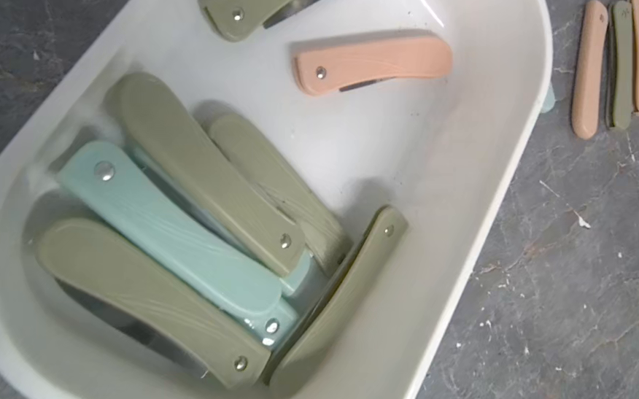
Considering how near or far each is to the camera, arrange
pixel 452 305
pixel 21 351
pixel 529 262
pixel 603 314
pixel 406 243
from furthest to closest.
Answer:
pixel 603 314
pixel 529 262
pixel 406 243
pixel 452 305
pixel 21 351

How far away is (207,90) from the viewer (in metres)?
0.226

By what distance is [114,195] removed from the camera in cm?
19.2

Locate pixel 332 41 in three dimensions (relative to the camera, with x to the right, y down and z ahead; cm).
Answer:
(0.8, -7.8, 25.4)

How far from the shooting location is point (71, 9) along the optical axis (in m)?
0.202

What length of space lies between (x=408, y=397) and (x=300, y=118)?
13.0 cm

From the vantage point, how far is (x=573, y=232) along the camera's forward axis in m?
0.349

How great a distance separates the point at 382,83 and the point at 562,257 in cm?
19.0

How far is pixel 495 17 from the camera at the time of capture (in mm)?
256

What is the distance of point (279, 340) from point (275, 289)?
0.086 ft

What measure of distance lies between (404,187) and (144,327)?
143 mm

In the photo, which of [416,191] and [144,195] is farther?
[416,191]

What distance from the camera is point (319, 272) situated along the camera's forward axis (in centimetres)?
25.0

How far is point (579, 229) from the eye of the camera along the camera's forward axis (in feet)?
1.155

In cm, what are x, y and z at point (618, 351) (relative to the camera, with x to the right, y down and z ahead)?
(24.3, 11.5, 37.9)

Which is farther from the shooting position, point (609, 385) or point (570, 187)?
point (609, 385)

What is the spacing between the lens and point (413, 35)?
0.278 m

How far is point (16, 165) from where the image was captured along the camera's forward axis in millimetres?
137

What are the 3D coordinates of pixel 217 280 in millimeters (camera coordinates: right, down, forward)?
(-40, 30, 209)

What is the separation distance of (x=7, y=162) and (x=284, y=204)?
0.380 feet

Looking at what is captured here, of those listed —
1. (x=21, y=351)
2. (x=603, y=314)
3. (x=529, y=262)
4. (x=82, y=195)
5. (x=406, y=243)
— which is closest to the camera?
(x=21, y=351)

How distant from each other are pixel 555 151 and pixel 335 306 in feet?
0.682

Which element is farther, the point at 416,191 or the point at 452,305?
the point at 416,191
